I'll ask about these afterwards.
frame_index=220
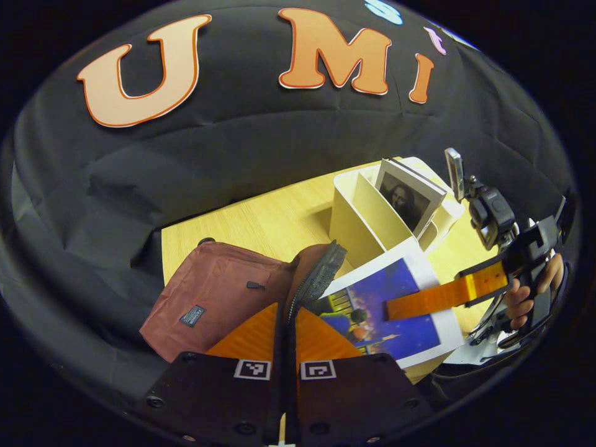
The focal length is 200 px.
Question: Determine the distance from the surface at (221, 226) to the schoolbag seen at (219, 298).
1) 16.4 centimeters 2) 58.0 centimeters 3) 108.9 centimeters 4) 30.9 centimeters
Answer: 4

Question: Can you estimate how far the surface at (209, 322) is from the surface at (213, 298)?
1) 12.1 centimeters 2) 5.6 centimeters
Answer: 2

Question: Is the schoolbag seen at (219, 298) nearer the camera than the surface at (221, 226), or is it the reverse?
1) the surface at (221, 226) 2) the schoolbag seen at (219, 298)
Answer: 2

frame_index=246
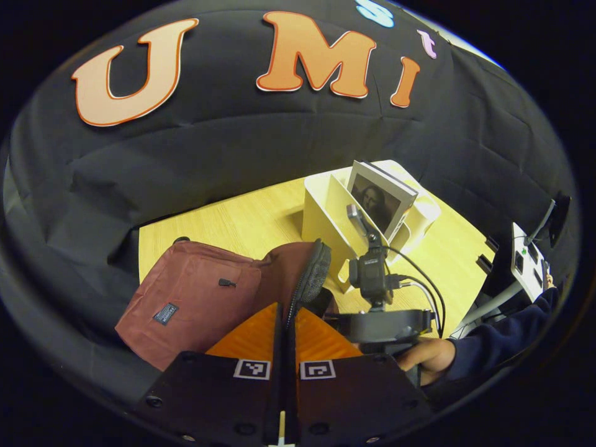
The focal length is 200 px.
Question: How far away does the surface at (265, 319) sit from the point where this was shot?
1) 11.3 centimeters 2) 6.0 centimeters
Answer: 1

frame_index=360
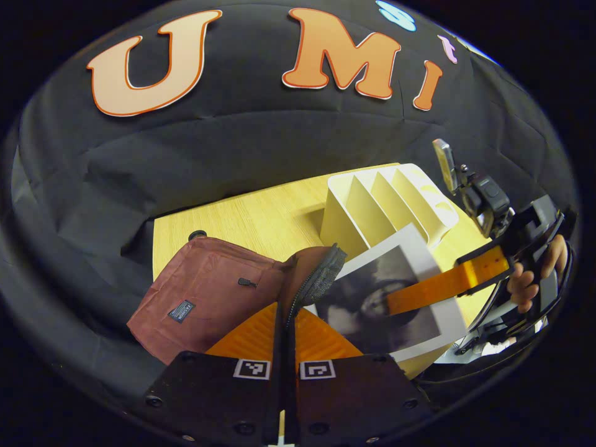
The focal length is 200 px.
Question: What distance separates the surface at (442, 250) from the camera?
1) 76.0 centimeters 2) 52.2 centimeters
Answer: 2

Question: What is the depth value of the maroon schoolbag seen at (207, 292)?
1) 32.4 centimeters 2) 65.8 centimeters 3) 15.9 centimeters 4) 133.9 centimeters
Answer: 1

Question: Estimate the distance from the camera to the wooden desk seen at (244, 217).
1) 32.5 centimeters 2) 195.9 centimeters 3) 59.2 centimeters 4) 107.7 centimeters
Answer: 3

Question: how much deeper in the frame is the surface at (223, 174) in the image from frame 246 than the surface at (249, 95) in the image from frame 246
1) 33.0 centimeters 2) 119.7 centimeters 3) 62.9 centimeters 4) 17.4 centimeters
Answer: 4

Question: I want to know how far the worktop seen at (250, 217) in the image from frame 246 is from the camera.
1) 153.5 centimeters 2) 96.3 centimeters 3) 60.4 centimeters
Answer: 3

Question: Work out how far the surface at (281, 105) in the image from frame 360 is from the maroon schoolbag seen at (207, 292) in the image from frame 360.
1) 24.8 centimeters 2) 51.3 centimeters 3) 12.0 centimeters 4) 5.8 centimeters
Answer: 2

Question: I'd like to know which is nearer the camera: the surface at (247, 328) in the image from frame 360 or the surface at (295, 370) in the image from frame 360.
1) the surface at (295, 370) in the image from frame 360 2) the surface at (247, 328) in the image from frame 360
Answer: 1

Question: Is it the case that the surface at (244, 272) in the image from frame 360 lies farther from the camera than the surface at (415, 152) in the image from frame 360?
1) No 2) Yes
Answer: 1

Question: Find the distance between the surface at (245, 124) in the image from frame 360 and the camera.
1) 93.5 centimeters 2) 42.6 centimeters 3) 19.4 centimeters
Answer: 2

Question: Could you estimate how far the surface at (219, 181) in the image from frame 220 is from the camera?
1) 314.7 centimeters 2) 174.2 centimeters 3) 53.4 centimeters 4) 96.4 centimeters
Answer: 3

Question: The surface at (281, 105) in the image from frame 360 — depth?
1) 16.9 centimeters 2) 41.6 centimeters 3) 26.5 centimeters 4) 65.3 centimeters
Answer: 2

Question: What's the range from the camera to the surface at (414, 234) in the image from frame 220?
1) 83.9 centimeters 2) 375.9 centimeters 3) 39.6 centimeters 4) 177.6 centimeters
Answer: 3

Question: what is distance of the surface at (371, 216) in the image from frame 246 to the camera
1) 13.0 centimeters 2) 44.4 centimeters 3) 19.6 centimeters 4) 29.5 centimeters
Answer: 2

